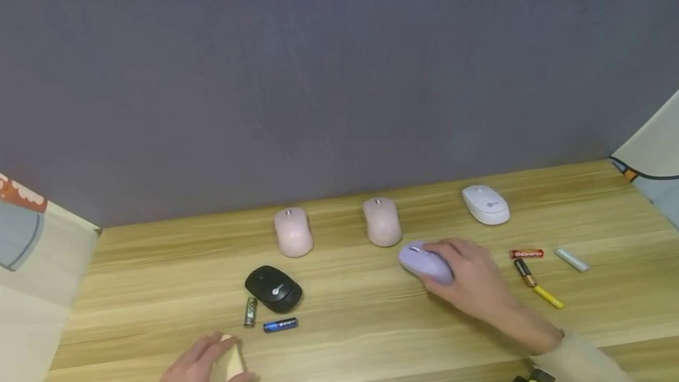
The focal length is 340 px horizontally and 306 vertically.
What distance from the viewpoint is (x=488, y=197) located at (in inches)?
23.66

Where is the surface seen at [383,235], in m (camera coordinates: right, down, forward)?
(0.074, 0.083, 0.576)

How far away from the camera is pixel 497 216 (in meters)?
0.58

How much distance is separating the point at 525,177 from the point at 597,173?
138mm

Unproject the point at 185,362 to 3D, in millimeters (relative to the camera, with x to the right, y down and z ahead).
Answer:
(-183, 227, 394)

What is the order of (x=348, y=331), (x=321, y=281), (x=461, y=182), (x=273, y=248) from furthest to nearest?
(x=461, y=182) > (x=273, y=248) > (x=321, y=281) > (x=348, y=331)

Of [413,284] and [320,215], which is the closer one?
[413,284]

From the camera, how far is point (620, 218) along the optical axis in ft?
1.92

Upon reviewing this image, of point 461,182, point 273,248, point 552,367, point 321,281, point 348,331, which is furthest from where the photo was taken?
point 461,182

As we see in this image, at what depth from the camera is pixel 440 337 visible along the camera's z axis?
455mm

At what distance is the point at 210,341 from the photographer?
434 mm

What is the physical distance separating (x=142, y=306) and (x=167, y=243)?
0.455 ft

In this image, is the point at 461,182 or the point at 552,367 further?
the point at 461,182

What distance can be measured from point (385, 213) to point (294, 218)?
16.0 centimetres

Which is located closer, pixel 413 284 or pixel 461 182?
pixel 413 284

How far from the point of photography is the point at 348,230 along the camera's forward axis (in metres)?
0.61

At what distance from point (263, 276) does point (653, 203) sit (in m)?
0.69

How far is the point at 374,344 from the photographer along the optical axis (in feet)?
1.49

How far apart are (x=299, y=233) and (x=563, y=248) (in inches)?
16.96

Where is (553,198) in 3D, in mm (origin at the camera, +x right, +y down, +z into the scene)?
(396, 15, 633)

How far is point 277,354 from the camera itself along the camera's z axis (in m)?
0.46

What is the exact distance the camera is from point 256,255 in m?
0.59

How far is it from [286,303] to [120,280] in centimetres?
28.7
